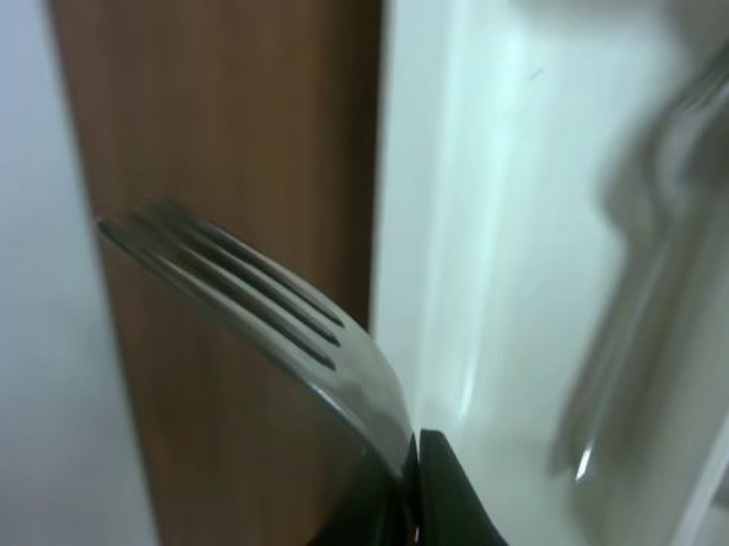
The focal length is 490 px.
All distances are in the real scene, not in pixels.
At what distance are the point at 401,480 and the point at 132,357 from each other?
0.30m

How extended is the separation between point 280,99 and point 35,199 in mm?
151

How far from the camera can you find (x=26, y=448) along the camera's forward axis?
29.8 cm

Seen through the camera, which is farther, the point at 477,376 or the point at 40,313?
the point at 40,313

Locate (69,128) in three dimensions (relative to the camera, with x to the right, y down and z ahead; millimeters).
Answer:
(-160, -79, 281)

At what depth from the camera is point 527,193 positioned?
185 mm

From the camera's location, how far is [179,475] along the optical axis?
1.200ft

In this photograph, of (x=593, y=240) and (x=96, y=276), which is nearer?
(x=593, y=240)

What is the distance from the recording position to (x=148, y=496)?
0.40 metres

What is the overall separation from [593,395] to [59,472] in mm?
318

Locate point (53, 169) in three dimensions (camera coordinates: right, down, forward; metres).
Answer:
(-0.167, -0.056, 0.279)

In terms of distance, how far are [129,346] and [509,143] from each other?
0.27m

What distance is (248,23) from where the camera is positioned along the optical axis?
8.44 inches

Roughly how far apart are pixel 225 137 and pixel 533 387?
0.18 metres

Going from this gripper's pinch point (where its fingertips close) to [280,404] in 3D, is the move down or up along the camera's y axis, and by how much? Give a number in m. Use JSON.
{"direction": "down", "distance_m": 0.042}

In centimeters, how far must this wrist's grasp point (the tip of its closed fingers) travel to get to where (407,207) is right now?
8.5

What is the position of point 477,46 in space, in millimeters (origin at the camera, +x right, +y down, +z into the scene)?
(34, -69, 146)

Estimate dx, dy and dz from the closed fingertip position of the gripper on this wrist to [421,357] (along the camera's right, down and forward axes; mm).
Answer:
(13, -4, 85)

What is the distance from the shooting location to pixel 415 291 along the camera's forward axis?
0.558 feet

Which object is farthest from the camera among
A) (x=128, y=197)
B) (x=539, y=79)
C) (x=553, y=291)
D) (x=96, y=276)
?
(x=96, y=276)

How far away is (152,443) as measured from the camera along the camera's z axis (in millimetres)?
365

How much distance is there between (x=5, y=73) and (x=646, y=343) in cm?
31.5

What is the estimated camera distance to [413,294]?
17.1 centimetres

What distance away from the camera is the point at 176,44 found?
0.772 ft

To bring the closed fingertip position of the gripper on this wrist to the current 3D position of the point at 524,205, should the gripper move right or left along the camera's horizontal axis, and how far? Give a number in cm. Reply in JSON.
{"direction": "right", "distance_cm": 5.5}

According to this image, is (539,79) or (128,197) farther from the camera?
(128,197)

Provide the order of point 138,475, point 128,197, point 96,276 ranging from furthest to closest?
point 138,475 > point 96,276 > point 128,197
